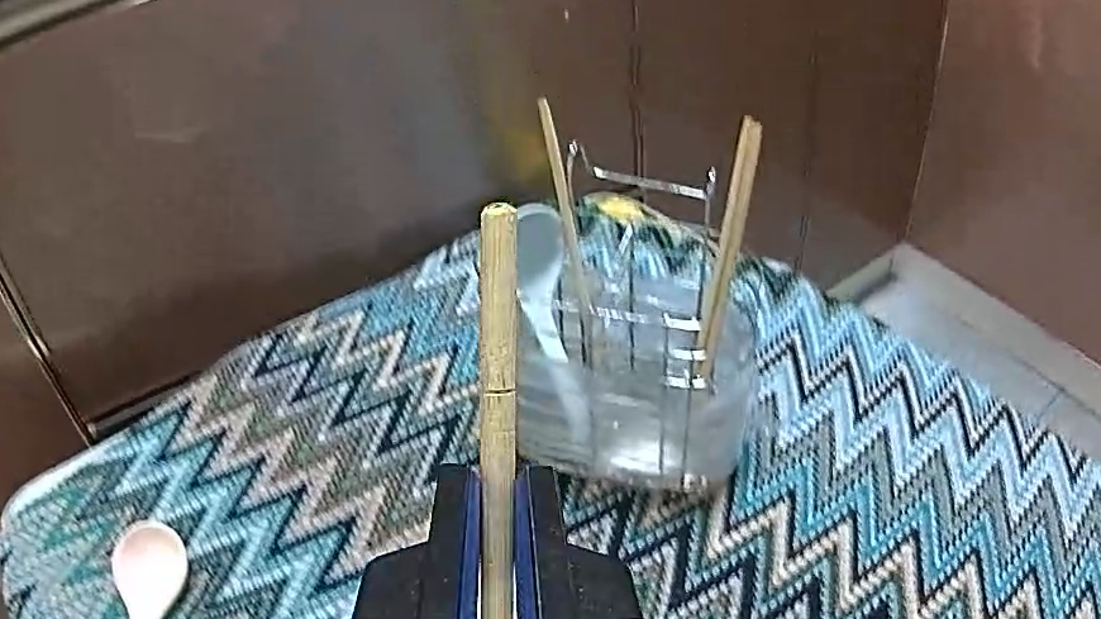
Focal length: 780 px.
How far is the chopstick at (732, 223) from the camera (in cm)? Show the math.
Real size ≈ 12.6 cm
Opposite edges: (701, 374), (755, 120)
Apparent size = √((755 − 701)² + (374 − 120)²) = 260 px
Depth = focal length × real size ÷ apparent size = 780 × 12.6 ÷ 260 = 37.8 cm
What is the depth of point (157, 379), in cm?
59.5
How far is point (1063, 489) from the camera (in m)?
0.381
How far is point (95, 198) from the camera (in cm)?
49.4
